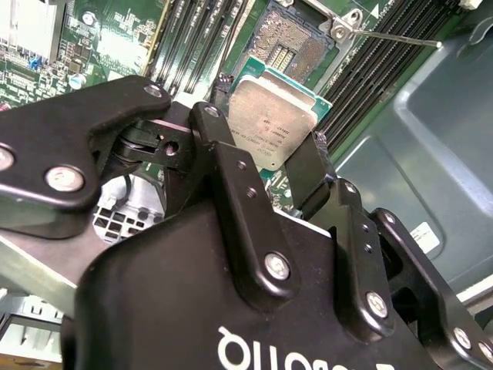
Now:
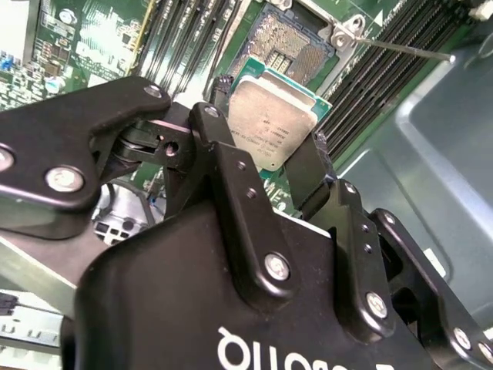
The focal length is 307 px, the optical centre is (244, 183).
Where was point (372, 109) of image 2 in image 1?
[371, 97]
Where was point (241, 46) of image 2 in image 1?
[248, 41]
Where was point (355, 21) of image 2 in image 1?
[353, 15]
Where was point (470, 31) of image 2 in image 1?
[461, 21]
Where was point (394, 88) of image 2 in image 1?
[391, 76]
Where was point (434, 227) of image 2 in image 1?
[429, 201]
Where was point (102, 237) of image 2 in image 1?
[119, 226]
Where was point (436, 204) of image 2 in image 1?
[431, 181]
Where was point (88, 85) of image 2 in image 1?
[107, 80]
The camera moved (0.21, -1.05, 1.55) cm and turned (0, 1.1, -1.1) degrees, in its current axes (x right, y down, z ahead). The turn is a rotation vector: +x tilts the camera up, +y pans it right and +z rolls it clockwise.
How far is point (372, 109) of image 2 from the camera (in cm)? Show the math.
In image 1: (371, 97)
Lens distortion: small
With the camera's turn undone = (371, 97) rotated by (0, -1.1, 1.1) degrees = (366, 100)
Disparity in y = 100 - 109 = -9 px, too small to triangulate
Estimated depth ≈ 21.5 cm
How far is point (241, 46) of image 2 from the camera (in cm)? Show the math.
In image 1: (248, 41)
Lens distortion: small
With the camera's turn undone = (248, 41) rotated by (0, -1.1, 1.1) degrees = (245, 41)
Disparity in y = 41 - 46 = -5 px, too small to triangulate
Estimated depth ≈ 18.6 cm
